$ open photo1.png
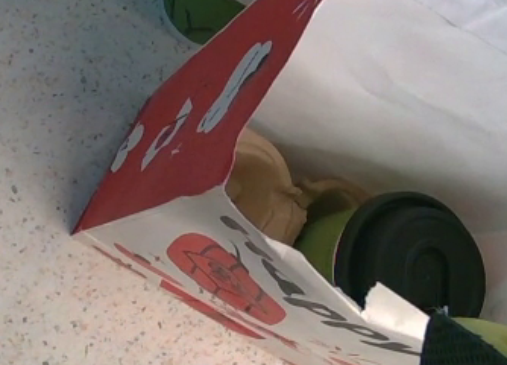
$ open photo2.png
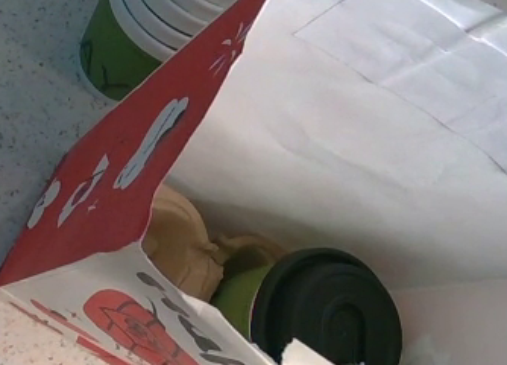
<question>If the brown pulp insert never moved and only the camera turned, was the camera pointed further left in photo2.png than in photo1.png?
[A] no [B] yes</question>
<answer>A</answer>
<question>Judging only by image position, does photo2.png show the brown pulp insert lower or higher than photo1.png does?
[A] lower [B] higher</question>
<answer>A</answer>
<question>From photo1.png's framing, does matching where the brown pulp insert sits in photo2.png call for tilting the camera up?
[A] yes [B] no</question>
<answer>A</answer>
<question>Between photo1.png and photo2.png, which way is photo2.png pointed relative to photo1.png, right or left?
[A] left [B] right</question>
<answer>B</answer>
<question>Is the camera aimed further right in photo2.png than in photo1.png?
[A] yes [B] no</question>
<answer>A</answer>
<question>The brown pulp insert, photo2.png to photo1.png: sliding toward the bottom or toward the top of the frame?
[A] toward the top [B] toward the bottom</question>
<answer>A</answer>
